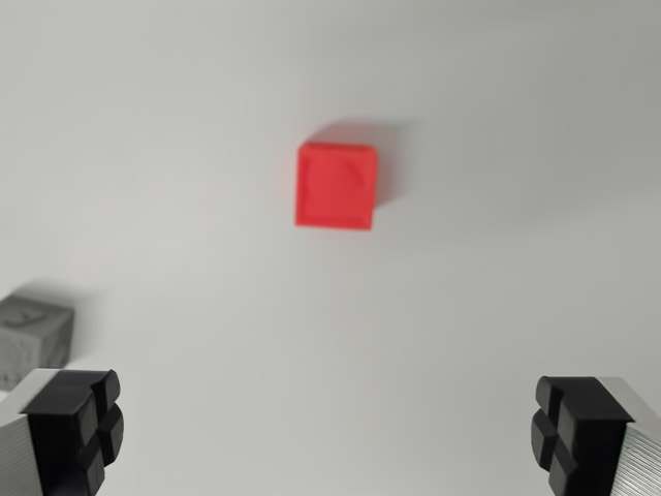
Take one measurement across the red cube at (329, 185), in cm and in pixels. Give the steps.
True size ~ 5.3 cm
Endpoints: (297, 183), (375, 188)
Apparent size = sqrt((375 - 297)**2 + (188 - 183)**2) = 78 px
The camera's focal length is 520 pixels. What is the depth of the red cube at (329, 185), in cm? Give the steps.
Distance from the camera = focal length * true size / apparent size = 520 * 5.3 / 78 = 35.3 cm
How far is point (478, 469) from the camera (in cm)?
48.1
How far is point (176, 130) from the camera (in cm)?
39.7
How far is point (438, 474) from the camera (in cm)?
48.3
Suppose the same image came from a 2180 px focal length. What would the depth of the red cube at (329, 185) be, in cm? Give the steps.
Distance from the camera = focal length * true size / apparent size = 2180 * 5.3 / 78 = 148.1 cm
